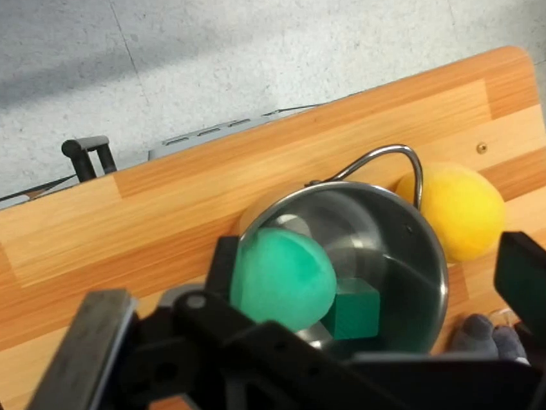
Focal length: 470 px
the flat orange-brown wooden countertop at (161, 227) z distance from camera	11.3 in
camera depth of the spot at pixel (287, 220)	10.7 in
the spot at pixel (324, 29) range from camera	33.2 in
proximity winner the spot at pixel (525, 387) vs the spot at pixel (6, 195)	The spot at pixel (525, 387)
the spot at pixel (180, 83) vs the spot at pixel (122, 313) farther	The spot at pixel (180, 83)
depth of the spot at pixel (507, 25)	35.7 in
Distance (the spot at pixel (287, 220), the flat orange-brown wooden countertop at (161, 227))	3.0 in
